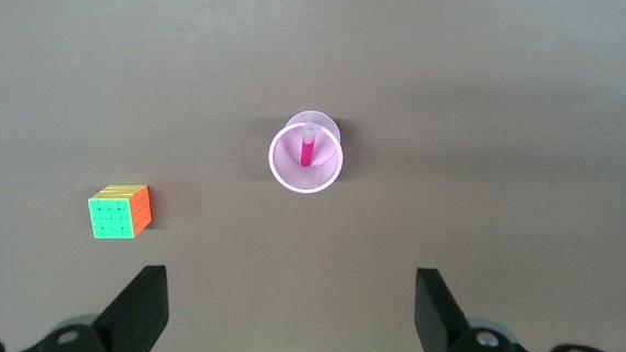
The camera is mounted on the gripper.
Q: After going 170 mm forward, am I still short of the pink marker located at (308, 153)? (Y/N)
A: Y.
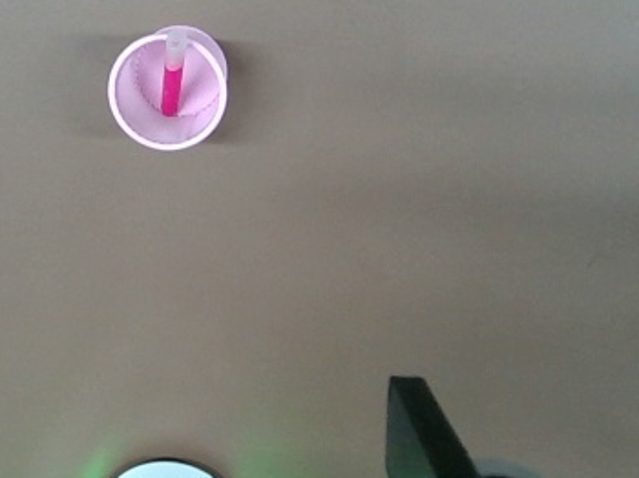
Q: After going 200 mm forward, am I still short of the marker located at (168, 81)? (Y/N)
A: Y.
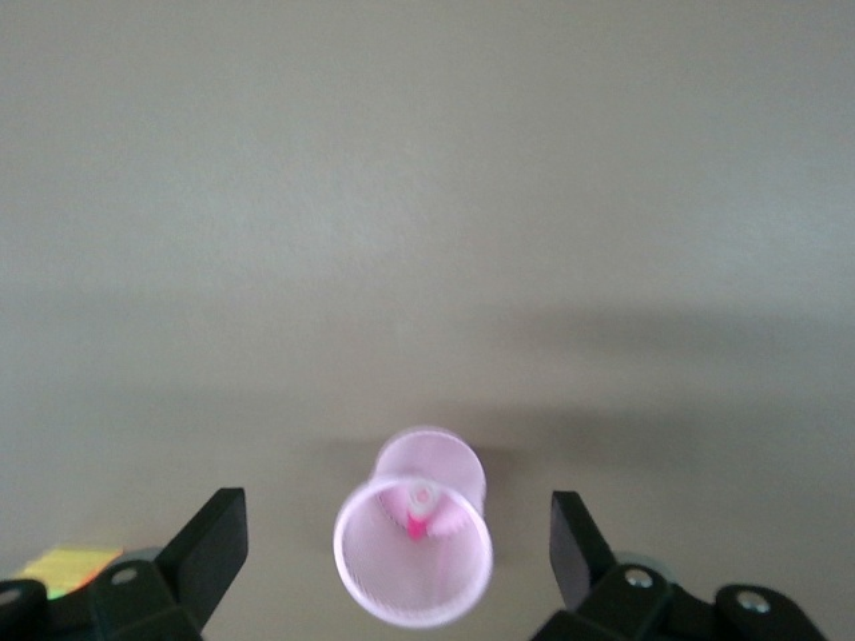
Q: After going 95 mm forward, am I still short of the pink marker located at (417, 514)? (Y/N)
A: Y.
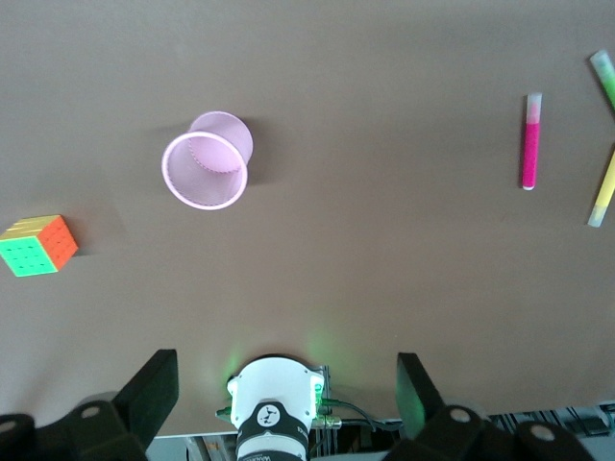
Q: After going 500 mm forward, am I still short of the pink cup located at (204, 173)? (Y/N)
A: N.
